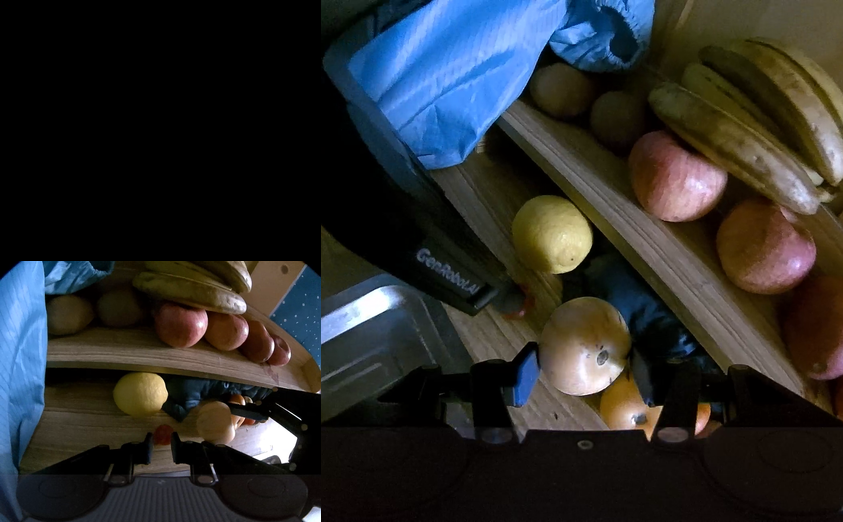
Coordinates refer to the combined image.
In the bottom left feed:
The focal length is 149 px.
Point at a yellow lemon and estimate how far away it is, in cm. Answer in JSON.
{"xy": [140, 393], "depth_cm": 15.5}
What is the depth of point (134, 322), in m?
0.156
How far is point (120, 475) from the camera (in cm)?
6.1
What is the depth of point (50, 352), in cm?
12.4
